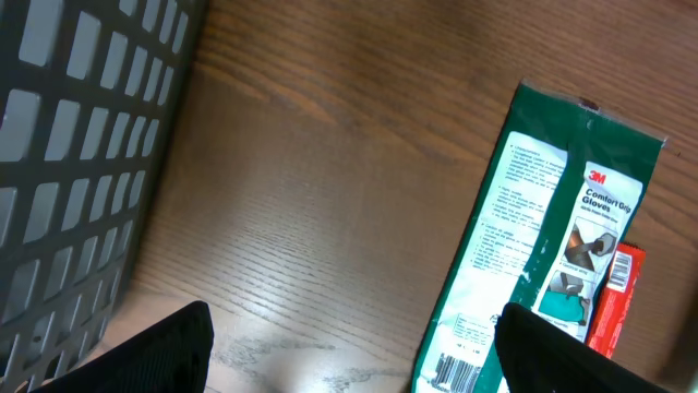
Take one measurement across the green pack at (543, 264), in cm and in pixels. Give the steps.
True size ≈ 12.3 cm
Edges: (463, 234), (599, 285)
Apparent size = √((599 - 463)² + (285 - 234)²) = 145 px
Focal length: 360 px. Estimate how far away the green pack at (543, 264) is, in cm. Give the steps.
Distance from the camera = focal length · true size / apparent size = 360 · 12.3 / 145 = 30.5 cm
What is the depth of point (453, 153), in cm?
29.7
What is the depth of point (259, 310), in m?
0.304
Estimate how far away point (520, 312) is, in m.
0.085
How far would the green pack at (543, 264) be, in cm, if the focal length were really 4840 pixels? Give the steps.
Distance from the camera = focal length · true size / apparent size = 4840 · 12.3 / 145 = 410.6 cm
